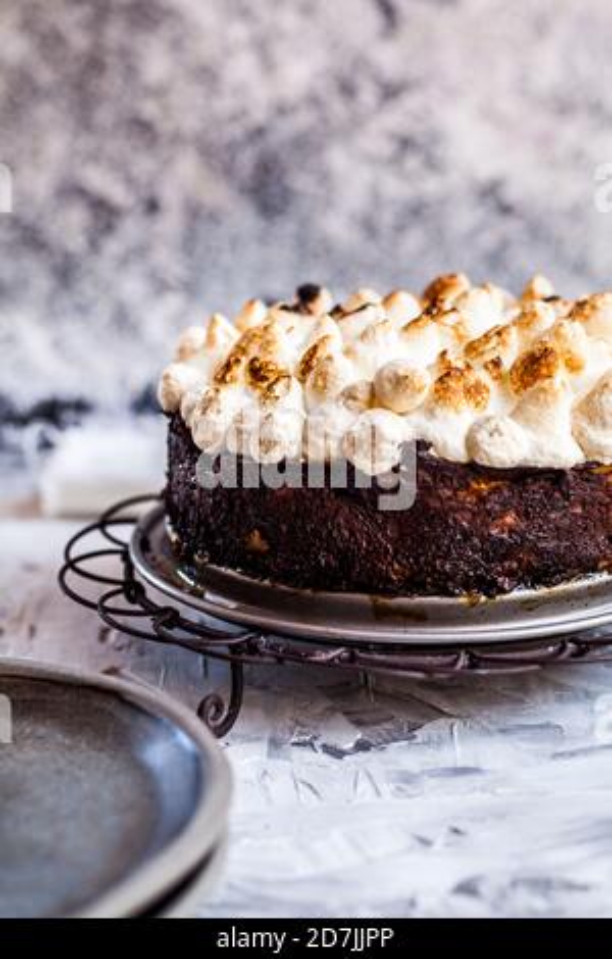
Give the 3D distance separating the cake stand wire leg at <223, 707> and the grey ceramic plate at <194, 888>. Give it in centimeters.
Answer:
19.6 centimetres
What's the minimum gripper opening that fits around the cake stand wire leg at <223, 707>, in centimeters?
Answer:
1.6 centimetres
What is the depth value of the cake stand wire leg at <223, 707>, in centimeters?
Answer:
88.3 centimetres
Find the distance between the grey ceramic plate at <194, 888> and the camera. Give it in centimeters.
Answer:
69.2 centimetres
